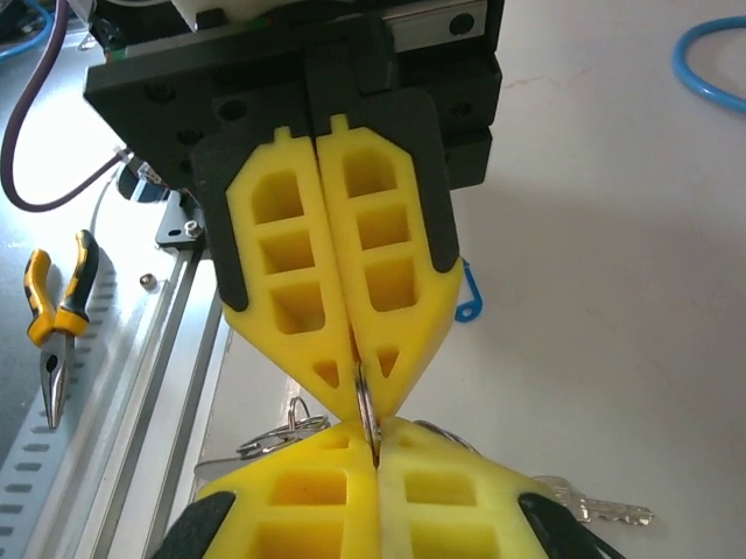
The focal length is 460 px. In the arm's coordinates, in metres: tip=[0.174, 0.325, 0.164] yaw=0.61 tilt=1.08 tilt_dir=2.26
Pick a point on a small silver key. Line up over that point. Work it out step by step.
Small silver key: at (586, 509)
Spot straight below the gripper: (377, 443)
Error right in the picture ~ 0.076 m
Error up in the picture ~ 0.007 m, ignoring height (the point only appears below the landing spot because of the viewpoint)
Picture right, in the arm's axes = (cos(yaw), sin(yaw)) = (cos(0.61), sin(0.61)) = (0.820, 0.573)
Picture up, in the arm's axes = (-sin(yaw), cos(yaw)) = (-0.573, 0.820)
Move = error right * picture right + error up * picture up = 0.076 * (0.820, 0.573) + 0.007 * (-0.573, 0.820) = (0.058, 0.049) m
Target = tip + move = (0.174, 0.325) + (0.058, 0.049) = (0.232, 0.374) m
Length of the move = sqrt(0.058**2 + 0.049**2) = 0.076 m
Already lined up (within 0.02 m)? 0.076 >= 0.02, so no
